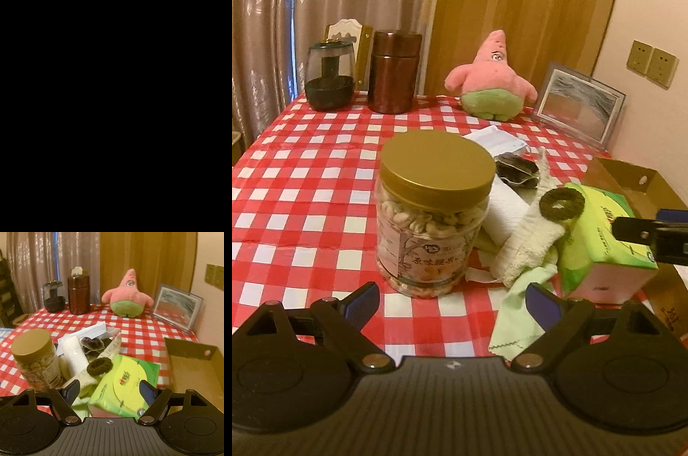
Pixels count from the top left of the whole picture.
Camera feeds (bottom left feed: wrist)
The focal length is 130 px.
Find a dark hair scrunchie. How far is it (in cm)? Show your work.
Location: (99, 366)
Endpoints: (86, 371), (112, 362)
Size in pixels = sqrt((112 - 86)^2 + (371 - 362)^2) = 28 px
Real size: about 5.3 cm
Distance = focal length * real size / size in pixels = 130 * 5.3 / 28 = 24.6 cm
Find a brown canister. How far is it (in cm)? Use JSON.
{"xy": [78, 294], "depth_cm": 56.3}
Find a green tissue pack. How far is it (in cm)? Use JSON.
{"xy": [125, 385], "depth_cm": 20.9}
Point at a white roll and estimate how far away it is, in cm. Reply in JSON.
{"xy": [75, 354], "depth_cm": 30.4}
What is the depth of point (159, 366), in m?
0.246
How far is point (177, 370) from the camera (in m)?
0.338
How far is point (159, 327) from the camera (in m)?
0.528
